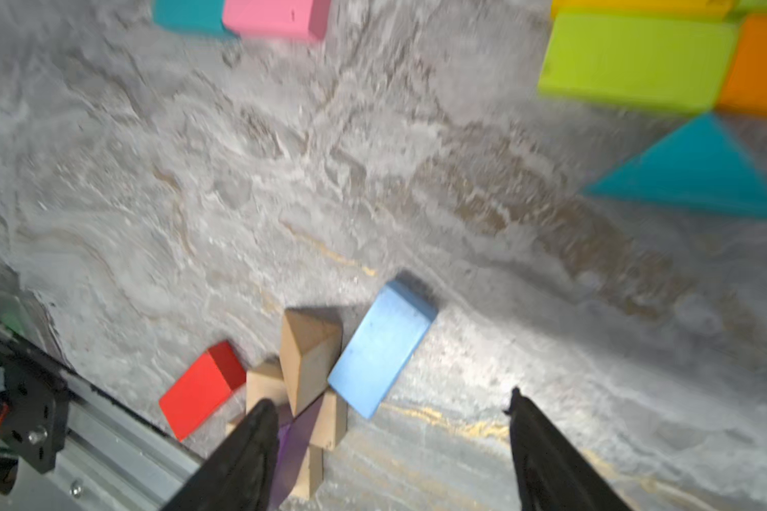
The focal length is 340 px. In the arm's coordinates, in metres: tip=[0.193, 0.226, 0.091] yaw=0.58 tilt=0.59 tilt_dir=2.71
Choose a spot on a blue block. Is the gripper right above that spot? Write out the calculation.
Blue block: pixel (389, 335)
Spot straight below the gripper: (453, 336)
Error right in the image ≈ -0.029 m
Error up in the image ≈ 0.001 m
Image right, in the arm's axes = (cos(yaw), sin(yaw)) = (cos(0.58), sin(0.58)) = (0.836, 0.548)
Image up, in the arm's axes = (-sin(yaw), cos(yaw)) = (-0.548, 0.836)
Move = error right · image right + error up · image up = -0.029 · (0.836, 0.548) + 0.001 · (-0.548, 0.836) = (-0.025, -0.015) m
Target = tip + move = (0.193, 0.226) + (-0.025, -0.015) = (0.168, 0.211) m
Length of the move = √((-0.025)² + (-0.015)²) = 0.029 m
Lined up (within 0.02 m)? 0.029 ≥ 0.02, so no
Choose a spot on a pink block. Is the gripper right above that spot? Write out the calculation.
Pink block: pixel (276, 3)
Spot straight below the gripper: (453, 336)
Error right in the image ≈ -0.093 m
Error up in the image ≈ 0.164 m
Image right, in the arm's axes = (cos(yaw), sin(yaw)) = (cos(0.58), sin(0.58)) = (0.836, 0.548)
Image up, in the arm's axes = (-sin(yaw), cos(yaw)) = (-0.548, 0.836)
Move = error right · image right + error up · image up = -0.093 · (0.836, 0.548) + 0.164 · (-0.548, 0.836) = (-0.168, 0.086) m
Target = tip + move = (0.193, 0.226) + (-0.168, 0.086) = (0.025, 0.312) m
Length of the move = √((-0.168)² + 0.086²) = 0.189 m
Lined up (within 0.02 m)? 0.189 ≥ 0.02, so no
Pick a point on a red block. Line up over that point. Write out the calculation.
Red block: pixel (215, 375)
Spot straight below the gripper: (453, 336)
Error right in the image ≈ -0.142 m
Error up in the image ≈ -0.034 m
Image right, in the arm's axes = (cos(yaw), sin(yaw)) = (cos(0.58), sin(0.58)) = (0.836, 0.548)
Image up, in the arm's axes = (-sin(yaw), cos(yaw)) = (-0.548, 0.836)
Move = error right · image right + error up · image up = -0.142 · (0.836, 0.548) + (-0.034) · (-0.548, 0.836) = (-0.100, -0.106) m
Target = tip + move = (0.193, 0.226) + (-0.100, -0.106) = (0.093, 0.120) m
Length of the move = √((-0.100)² + (-0.106)²) = 0.146 m
Already lined up (within 0.02 m)? 0.146 ≥ 0.02, so no
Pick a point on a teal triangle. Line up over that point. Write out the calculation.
Teal triangle: pixel (695, 171)
Spot straight below the gripper: (453, 336)
Error right in the image ≈ 0.088 m
Error up in the image ≈ 0.069 m
Image right, in the arm's axes = (cos(yaw), sin(yaw)) = (cos(0.58), sin(0.58)) = (0.836, 0.548)
Image up, in the arm's axes = (-sin(yaw), cos(yaw)) = (-0.548, 0.836)
Move = error right · image right + error up · image up = 0.088 · (0.836, 0.548) + 0.069 · (-0.548, 0.836) = (0.036, 0.106) m
Target = tip + move = (0.193, 0.226) + (0.036, 0.106) = (0.229, 0.332) m
Length of the move = √(0.036² + 0.106²) = 0.112 m
Already lined up (within 0.02 m)? 0.112 ≥ 0.02, so no
